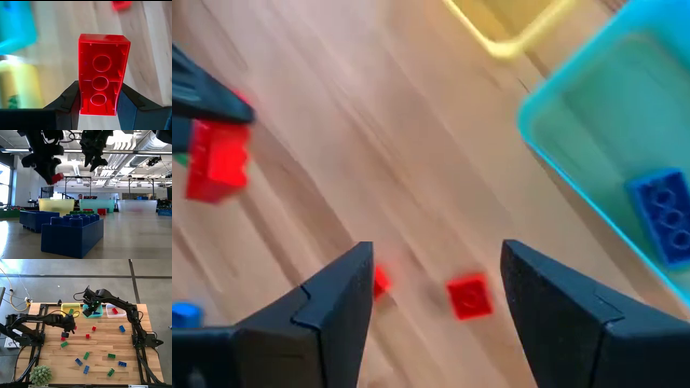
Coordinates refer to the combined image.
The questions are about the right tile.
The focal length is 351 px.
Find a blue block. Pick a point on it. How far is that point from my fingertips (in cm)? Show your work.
Where the fingertips would meet: pixel (442, 254), depth: about 10.9 cm
Blue block: pixel (673, 216), depth: about 25.1 cm
Ahead = object depth - fingertip depth = 25.1 - 10.9 = 14.2 cm
Right of the fingertips: about 18.1 cm
Down from the fingertips: about -0.3 cm
Total distance = sqrt(ahead^2 + right^2 + down^2) = sqrt(14.2^2 + 18.1^2 + (-0.3)^2) = 23.0 cm
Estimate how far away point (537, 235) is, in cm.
29.5
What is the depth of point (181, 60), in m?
0.200
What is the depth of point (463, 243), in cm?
31.3
